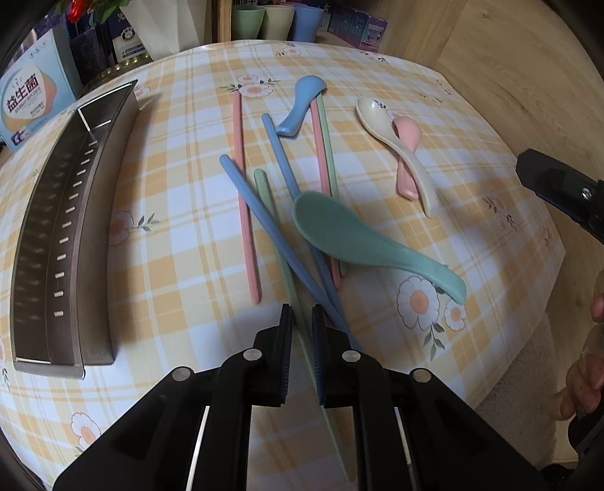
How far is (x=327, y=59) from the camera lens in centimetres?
29.9

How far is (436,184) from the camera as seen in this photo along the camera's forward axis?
0.201 metres

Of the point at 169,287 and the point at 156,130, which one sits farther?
the point at 156,130

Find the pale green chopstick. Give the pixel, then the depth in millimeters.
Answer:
[271,207], 158 millimeters

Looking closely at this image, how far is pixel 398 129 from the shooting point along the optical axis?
20.9cm

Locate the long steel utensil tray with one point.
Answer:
(94, 234)

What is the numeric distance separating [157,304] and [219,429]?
0.348 ft

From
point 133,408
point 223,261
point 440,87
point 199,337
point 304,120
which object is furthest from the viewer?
point 440,87

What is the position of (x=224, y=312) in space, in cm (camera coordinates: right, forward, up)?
(-4.4, 12.7, -3.5)

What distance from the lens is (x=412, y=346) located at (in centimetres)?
13.4

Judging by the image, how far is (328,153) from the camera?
18.9 centimetres

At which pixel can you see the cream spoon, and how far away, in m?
(399, 150), 0.185 m

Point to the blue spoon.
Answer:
(302, 101)

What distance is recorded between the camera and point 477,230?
0.614 feet

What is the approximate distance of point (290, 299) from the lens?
0.136 meters

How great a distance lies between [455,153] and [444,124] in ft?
0.252

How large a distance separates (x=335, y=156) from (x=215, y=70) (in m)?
0.238

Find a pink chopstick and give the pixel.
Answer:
(245, 211)

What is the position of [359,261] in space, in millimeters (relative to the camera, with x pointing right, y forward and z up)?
(34, 132, -6)

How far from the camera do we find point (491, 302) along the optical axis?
157 mm

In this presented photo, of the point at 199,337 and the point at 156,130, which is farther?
the point at 156,130

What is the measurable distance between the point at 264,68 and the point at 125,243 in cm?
29.2

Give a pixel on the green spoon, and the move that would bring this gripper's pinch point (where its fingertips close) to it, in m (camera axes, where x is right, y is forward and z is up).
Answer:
(362, 241), offset (0.037, 0.006, 0.040)
